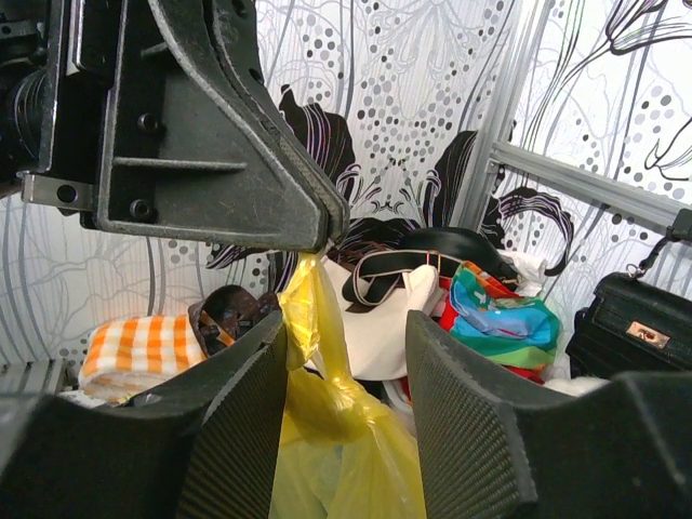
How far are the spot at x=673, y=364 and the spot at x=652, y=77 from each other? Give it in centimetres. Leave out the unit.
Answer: 37.5
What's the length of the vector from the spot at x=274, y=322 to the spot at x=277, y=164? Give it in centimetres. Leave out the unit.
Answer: 4.7
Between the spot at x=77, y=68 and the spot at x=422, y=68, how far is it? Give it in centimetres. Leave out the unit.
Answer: 66.7
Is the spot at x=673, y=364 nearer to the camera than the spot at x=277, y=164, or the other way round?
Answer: spot at x=277, y=164
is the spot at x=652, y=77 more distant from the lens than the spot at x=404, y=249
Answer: no
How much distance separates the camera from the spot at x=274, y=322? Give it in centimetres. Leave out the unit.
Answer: 12.8
